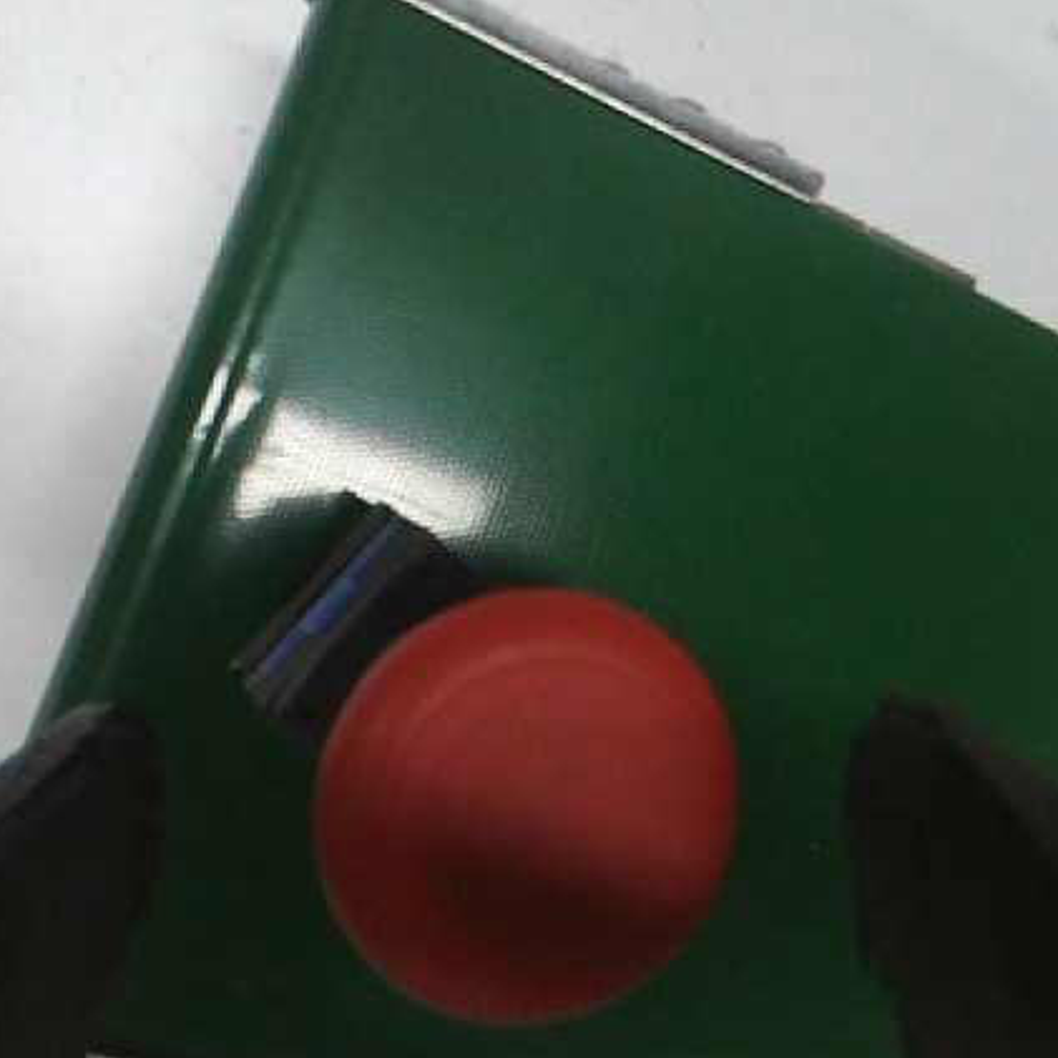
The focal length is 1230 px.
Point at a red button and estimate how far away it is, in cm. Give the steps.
Location: (526, 777)
Opposite edges: (527, 591), (527, 1021)
Size in the image = 1021 - 591 = 430 px
True size ≈ 4.5 cm
Distance from the camera = focal length * true size / size in the image = 1230 * 4.5 / 430 = 12.9 cm
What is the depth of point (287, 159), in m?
0.17
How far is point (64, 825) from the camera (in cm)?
9.7
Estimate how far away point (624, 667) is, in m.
0.13
